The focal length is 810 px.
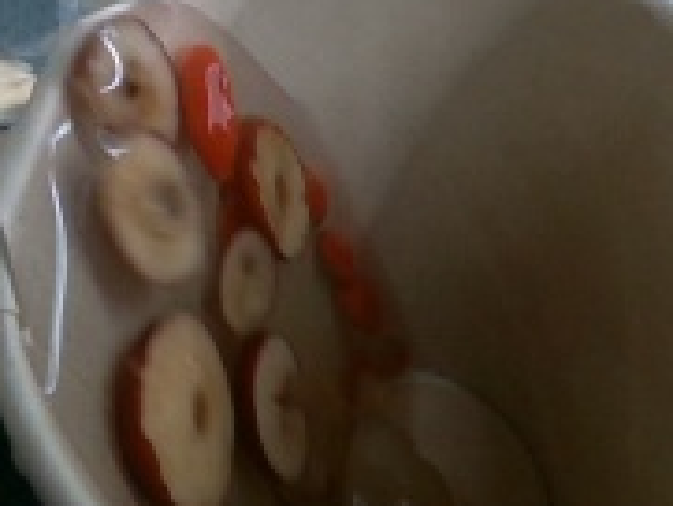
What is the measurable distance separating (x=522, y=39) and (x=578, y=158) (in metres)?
0.017

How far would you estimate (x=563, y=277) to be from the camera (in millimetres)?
114

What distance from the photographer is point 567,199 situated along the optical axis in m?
0.109

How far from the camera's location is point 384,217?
129 millimetres

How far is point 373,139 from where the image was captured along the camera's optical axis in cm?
12.0

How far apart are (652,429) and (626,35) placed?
0.046 m

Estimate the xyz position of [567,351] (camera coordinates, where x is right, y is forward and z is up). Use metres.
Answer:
(0.032, 0.117, -0.014)

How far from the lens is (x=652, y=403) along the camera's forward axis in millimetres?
97

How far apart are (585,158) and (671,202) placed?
1.4 cm

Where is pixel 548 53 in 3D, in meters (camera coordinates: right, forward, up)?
(0.027, 0.101, 0.025)

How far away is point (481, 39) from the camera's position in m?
0.106

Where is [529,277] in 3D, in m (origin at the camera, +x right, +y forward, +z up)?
(0.028, 0.121, -0.003)

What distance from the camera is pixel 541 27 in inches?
3.94

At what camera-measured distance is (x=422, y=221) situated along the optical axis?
12.8 cm

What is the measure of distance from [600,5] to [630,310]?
0.122 ft

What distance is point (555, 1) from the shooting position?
0.096 metres
